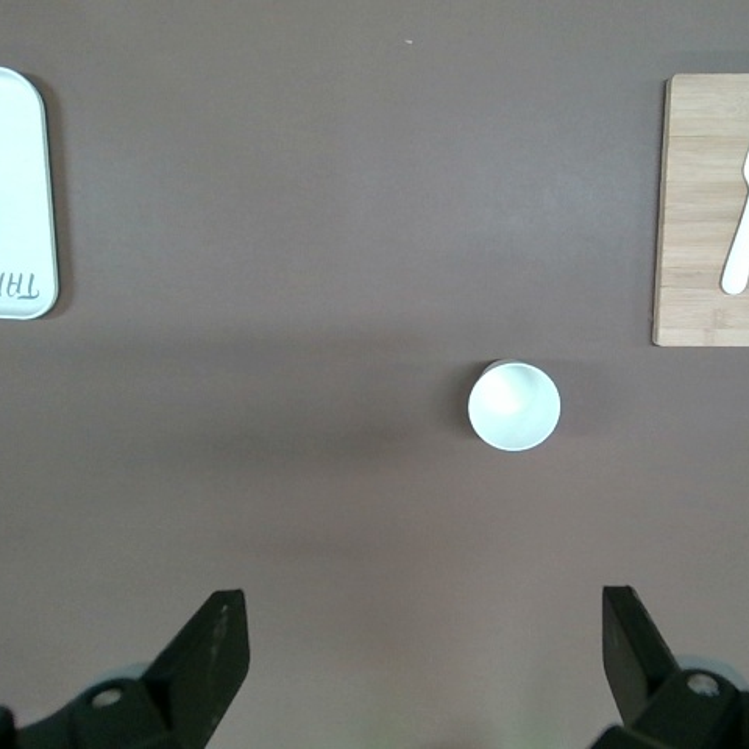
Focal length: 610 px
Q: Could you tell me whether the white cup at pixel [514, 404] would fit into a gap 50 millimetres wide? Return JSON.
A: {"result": false}
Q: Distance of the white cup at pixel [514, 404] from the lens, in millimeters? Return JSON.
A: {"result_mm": 574}
